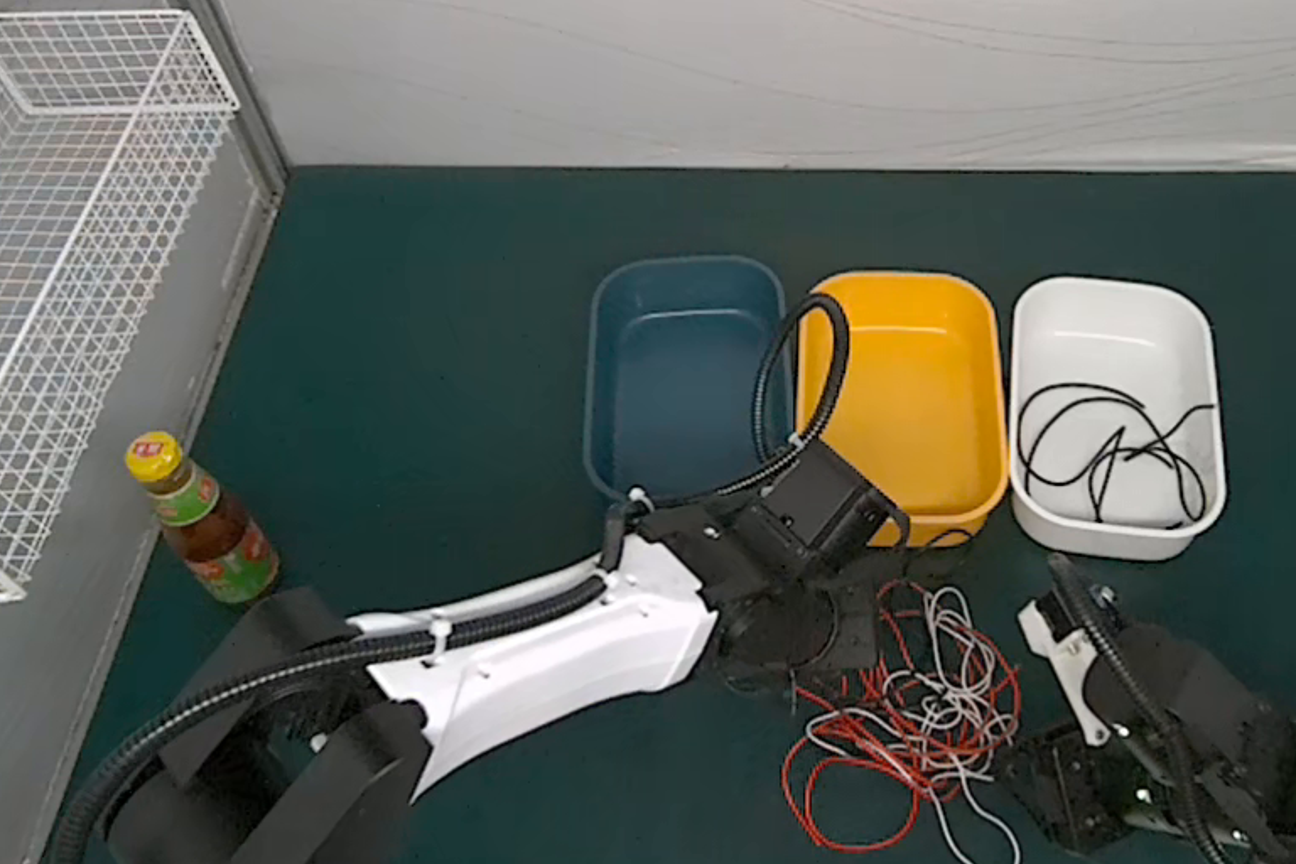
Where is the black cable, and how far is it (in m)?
(1175, 458), 1.018 m
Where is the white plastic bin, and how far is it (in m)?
(1117, 451), 1.005 m
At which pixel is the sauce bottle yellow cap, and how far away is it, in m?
(232, 559), 0.887 m
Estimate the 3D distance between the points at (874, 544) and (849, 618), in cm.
10.3
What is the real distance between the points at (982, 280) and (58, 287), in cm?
68.5
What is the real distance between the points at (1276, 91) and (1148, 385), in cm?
33.9
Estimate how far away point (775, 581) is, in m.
0.633
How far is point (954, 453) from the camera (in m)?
1.026
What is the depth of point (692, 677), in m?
0.612
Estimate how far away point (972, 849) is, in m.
0.798
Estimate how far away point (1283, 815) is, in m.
0.619
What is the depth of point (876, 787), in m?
0.834
